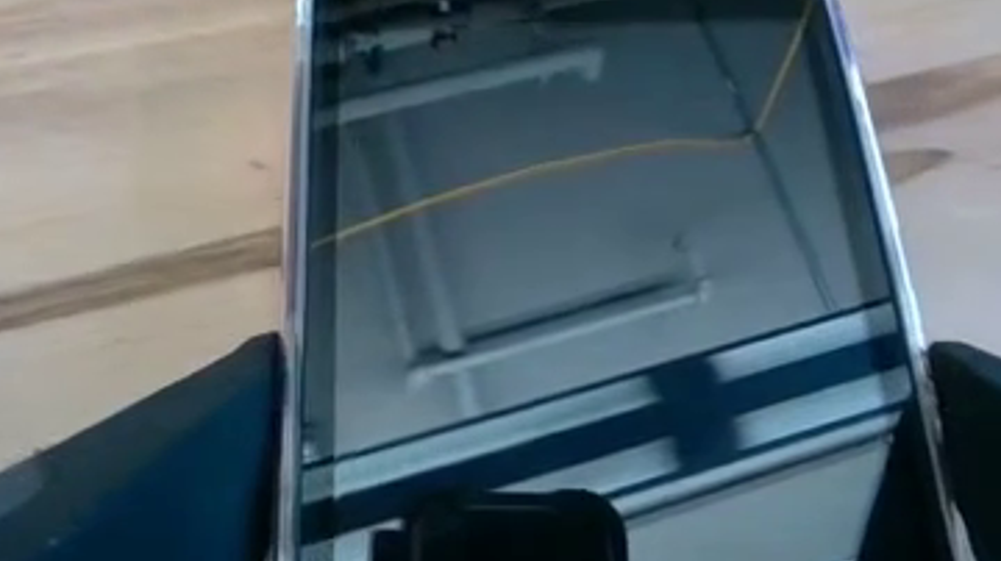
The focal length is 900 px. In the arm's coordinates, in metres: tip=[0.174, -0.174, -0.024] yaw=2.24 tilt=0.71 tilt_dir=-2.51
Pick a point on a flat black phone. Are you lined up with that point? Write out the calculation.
Flat black phone: pixel (576, 209)
Where the gripper would land if lowered straight down: (618, 385)
Gap right in the image ≈ -0.005 m
Gap up in the image ≈ 0.023 m
Image right, in the arm's axes = (cos(yaw), sin(yaw)) = (cos(2.24), sin(2.24)) = (-0.620, 0.784)
Image up, in the arm's axes = (-sin(yaw), cos(yaw)) = (-0.784, -0.620)
Move = gap right · image right + gap up · image up = -0.005 · (-0.620, 0.784) + 0.023 · (-0.784, -0.620) = (-0.015, -0.018) m
Target = tip + move = (0.174, -0.174) + (-0.015, -0.018) = (0.159, -0.192) m
Distance to move = √((-0.015)² + (-0.018)²) = 0.023 m
Lined up (within 0.02 m)? 0.023 ≥ 0.02, so no
